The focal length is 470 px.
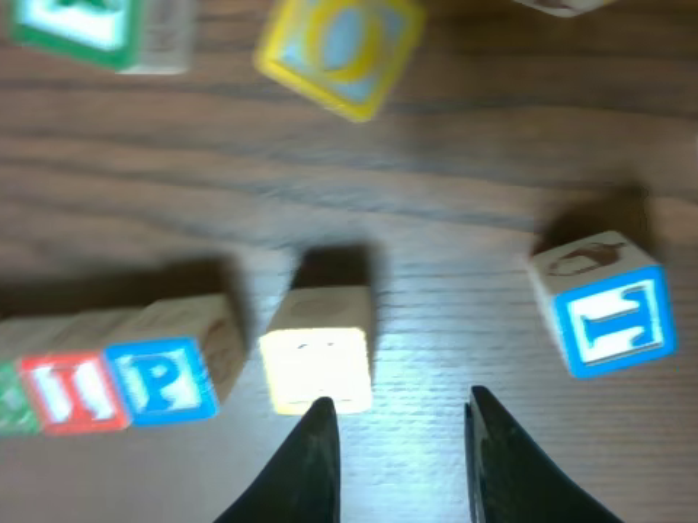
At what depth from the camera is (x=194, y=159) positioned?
0.16m

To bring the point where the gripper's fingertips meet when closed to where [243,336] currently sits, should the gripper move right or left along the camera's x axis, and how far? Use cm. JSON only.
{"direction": "left", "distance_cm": 4.7}

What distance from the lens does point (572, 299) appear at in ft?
0.41

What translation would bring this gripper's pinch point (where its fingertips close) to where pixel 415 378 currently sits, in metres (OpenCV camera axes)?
(0.017, 0.010, 0.082)

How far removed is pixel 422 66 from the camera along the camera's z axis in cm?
13.7

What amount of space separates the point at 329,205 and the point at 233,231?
0.04m

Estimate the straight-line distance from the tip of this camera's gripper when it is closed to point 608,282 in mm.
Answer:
75

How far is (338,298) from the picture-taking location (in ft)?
0.52

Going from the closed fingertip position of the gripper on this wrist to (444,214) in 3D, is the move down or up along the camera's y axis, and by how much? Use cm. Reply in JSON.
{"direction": "up", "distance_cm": 5.0}

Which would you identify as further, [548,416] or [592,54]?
[548,416]

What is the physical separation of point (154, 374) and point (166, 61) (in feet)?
0.30

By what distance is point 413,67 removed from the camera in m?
0.14

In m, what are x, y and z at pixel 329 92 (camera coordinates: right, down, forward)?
(-0.004, -0.041, 0.115)

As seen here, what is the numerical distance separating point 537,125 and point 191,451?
0.603 ft

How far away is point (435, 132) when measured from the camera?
14.4 cm

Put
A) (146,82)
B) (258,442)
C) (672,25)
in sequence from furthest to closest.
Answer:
(258,442) → (146,82) → (672,25)

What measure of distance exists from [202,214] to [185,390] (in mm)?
57

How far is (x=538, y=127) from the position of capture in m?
0.14

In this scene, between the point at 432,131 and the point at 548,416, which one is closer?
the point at 432,131

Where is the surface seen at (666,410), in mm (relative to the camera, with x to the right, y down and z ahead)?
(121, 57, 169)

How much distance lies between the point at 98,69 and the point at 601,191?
161 millimetres

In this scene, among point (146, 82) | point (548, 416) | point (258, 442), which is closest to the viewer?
point (146, 82)

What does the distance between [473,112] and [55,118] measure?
13.2cm

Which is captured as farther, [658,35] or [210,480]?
[210,480]

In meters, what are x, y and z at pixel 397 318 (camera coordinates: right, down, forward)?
(0.018, 0.021, 0.169)

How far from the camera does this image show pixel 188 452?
8.02 inches

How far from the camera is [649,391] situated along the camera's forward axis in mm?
167
